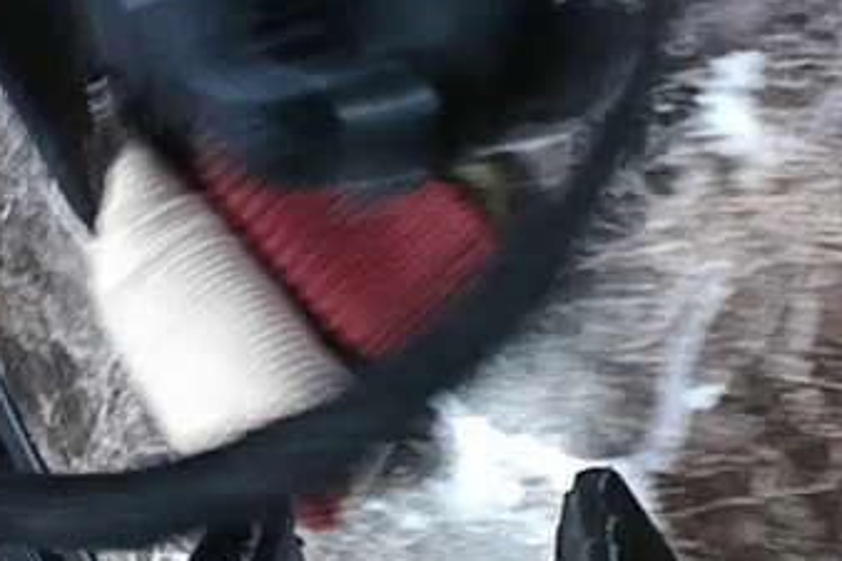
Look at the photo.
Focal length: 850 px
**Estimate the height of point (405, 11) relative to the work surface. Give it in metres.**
Its height is 0.098 meters.

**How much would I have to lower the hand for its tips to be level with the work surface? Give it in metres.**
The drop is 0.066 meters.

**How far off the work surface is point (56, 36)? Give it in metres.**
Its height is 0.060 meters.

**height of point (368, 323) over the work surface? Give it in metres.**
It's 0.018 meters up.

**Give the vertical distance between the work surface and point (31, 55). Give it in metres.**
It's 0.062 meters up.

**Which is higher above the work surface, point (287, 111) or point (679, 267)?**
It's point (287, 111).

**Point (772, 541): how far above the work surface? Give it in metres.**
It's 0.000 meters up.

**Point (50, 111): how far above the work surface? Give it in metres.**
It's 0.052 meters up.

